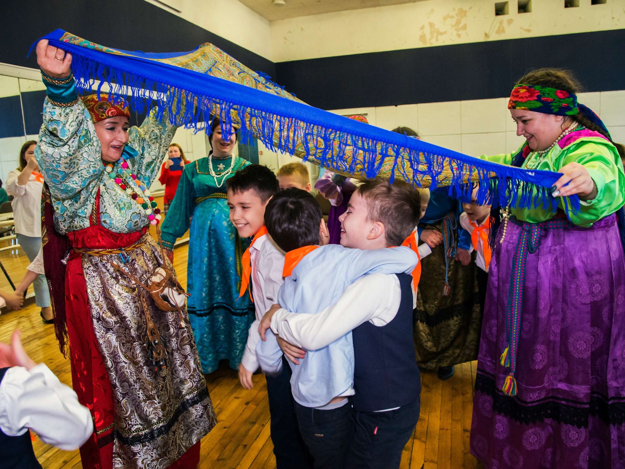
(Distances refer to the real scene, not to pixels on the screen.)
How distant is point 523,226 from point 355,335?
842 millimetres

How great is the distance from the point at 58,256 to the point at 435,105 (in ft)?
23.5

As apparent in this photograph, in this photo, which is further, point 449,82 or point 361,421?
point 449,82

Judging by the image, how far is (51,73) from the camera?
1129 mm

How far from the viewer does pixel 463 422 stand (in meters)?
2.18

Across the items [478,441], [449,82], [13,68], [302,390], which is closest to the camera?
[302,390]

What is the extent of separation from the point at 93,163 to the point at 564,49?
309 inches

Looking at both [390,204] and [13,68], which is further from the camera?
[13,68]

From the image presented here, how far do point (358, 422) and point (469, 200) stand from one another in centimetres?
77

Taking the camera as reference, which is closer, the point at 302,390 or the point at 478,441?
the point at 302,390

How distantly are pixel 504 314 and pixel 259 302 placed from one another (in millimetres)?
895

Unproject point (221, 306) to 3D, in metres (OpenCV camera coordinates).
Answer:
(-0.57, 0.45, 2.69)

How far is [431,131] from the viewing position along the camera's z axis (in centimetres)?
767

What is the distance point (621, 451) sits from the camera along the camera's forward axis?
1.49 m

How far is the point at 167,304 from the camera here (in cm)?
164

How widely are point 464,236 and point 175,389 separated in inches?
67.1

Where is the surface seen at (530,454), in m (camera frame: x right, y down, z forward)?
(0.78, 0.79, 1.56)

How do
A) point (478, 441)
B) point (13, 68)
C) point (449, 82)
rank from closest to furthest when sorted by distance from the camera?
1. point (478, 441)
2. point (13, 68)
3. point (449, 82)

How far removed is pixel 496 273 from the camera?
1.65 metres

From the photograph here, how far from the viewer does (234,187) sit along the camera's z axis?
1795mm

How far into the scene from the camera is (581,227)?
1.45 metres

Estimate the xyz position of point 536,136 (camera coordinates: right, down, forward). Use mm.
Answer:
(793, -346, 1532)

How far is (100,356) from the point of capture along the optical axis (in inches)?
58.6
